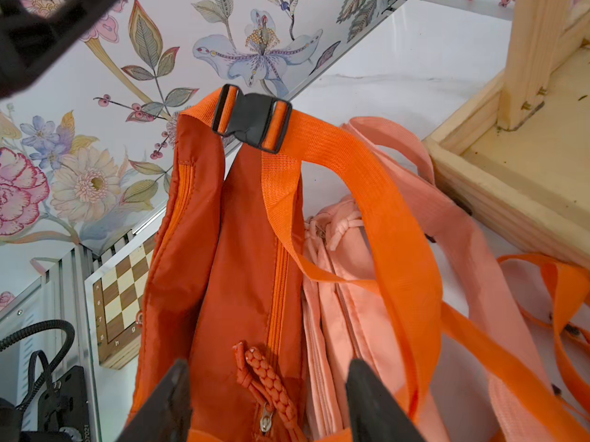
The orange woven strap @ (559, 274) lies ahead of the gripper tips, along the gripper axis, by four inches.
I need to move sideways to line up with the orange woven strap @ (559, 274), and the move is eight inches right.
